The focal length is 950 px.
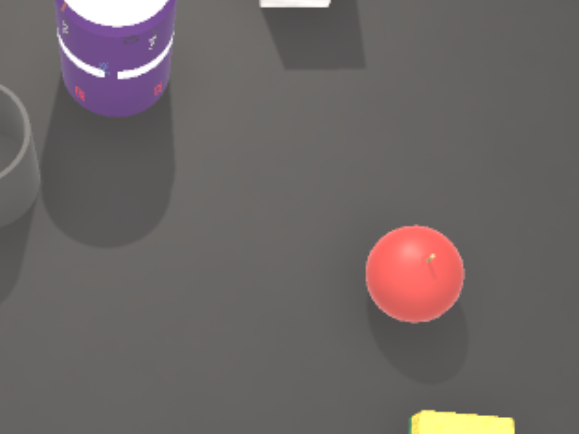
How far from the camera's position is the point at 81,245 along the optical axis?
0.621 m

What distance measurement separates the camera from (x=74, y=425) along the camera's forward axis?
581 mm

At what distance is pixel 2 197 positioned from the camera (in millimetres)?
574

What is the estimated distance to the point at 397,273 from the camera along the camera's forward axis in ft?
1.953

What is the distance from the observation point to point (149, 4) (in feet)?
1.772

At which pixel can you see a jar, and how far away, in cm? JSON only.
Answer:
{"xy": [114, 13], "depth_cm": 53.5}
